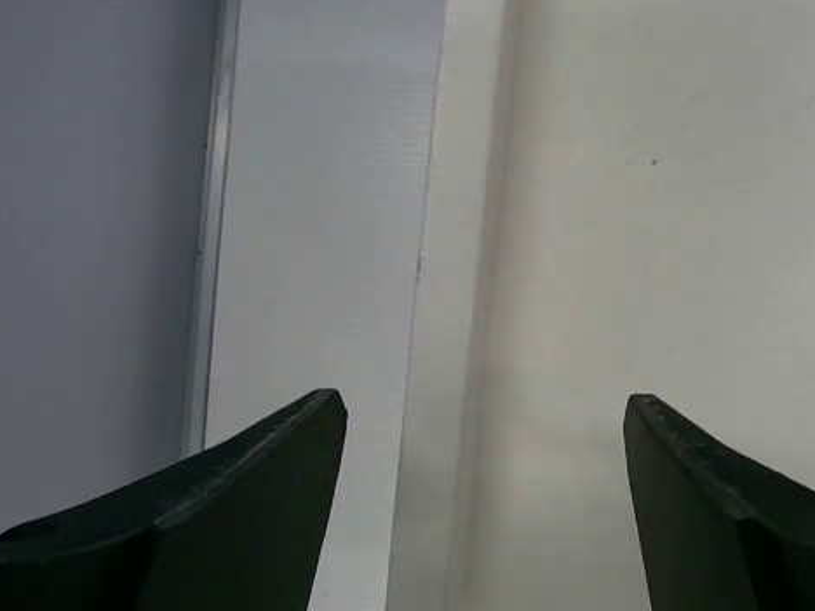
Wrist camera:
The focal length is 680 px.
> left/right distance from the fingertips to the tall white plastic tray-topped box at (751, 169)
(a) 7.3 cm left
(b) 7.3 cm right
b
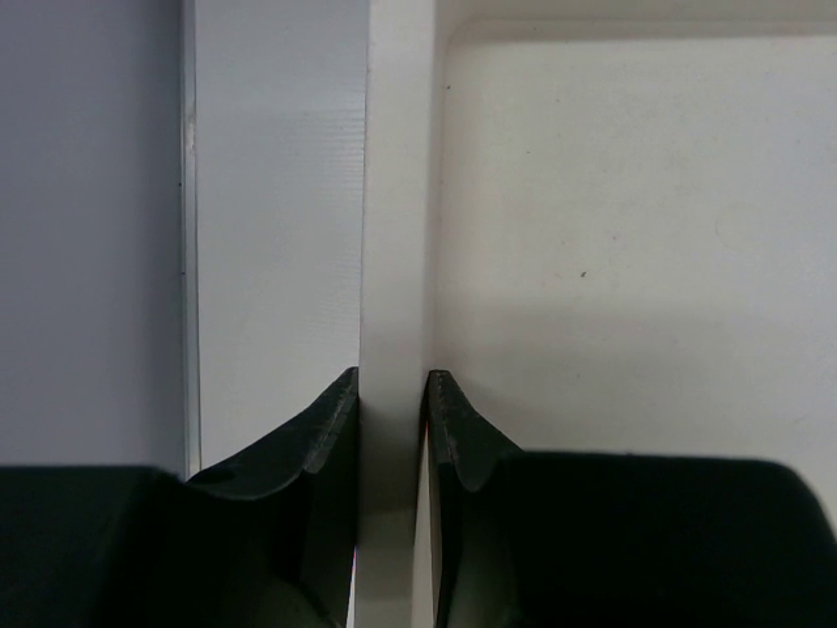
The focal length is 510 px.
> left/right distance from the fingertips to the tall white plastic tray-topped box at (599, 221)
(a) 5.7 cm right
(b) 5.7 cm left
a
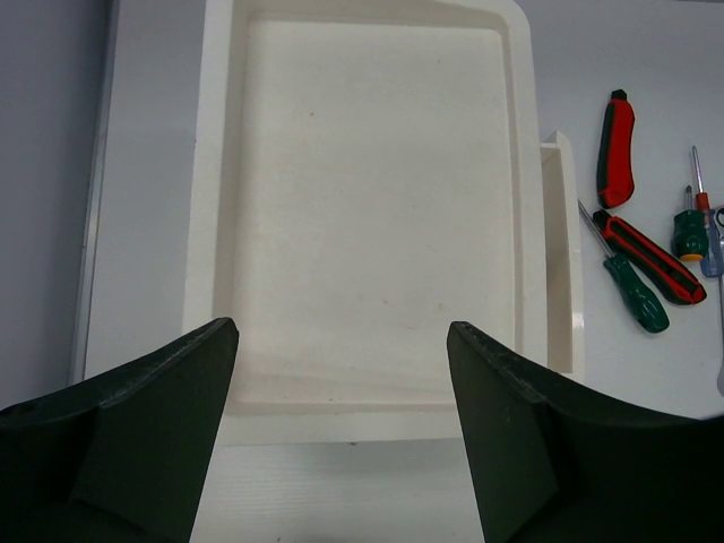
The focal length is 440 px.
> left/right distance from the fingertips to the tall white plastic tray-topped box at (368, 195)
1.1 cm right
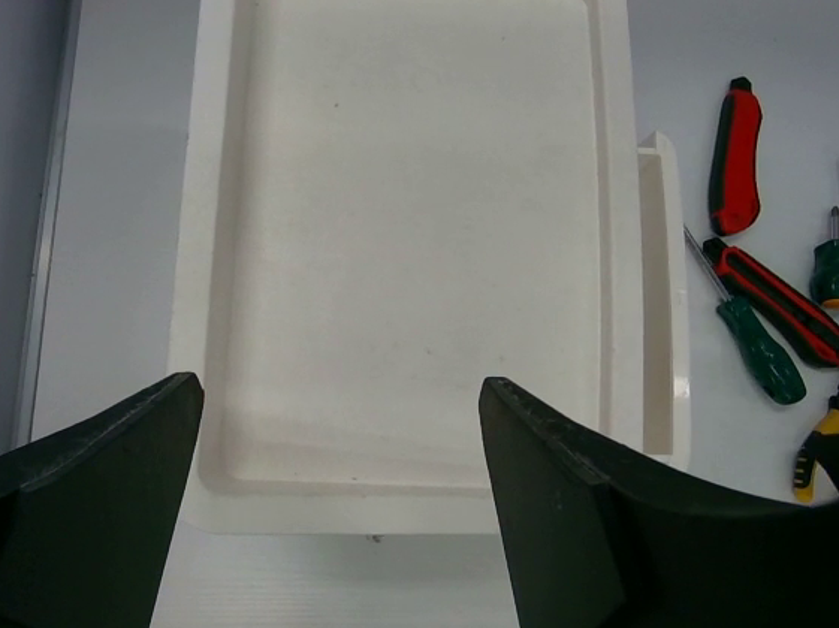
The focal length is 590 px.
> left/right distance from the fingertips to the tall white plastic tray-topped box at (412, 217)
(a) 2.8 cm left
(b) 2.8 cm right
b
